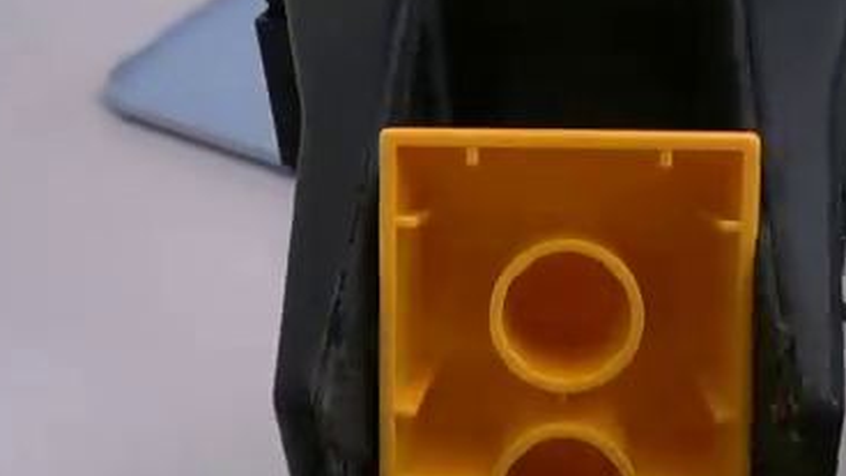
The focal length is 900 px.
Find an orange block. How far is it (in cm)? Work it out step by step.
Location: (564, 274)
Opposite edges: (382, 423), (748, 423)
Apparent size = 748 - 382 = 366 px
Real size ≈ 3.0 cm
Distance from the camera = focal length * real size / apparent size = 900 * 3.0 / 366 = 7.4 cm
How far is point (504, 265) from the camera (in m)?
0.08
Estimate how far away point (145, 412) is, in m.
0.38
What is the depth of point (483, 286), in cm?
7.6
